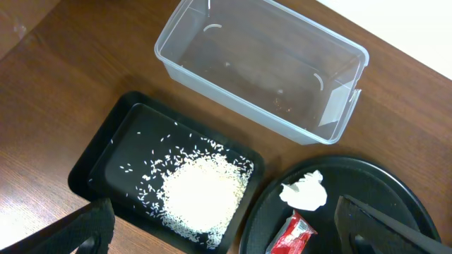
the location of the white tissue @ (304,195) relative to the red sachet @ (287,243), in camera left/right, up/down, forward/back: 2.6cm to the right, 8.3cm up and 0.2cm back
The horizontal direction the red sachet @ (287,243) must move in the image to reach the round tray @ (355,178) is right.
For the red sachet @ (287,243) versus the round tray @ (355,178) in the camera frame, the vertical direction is down.
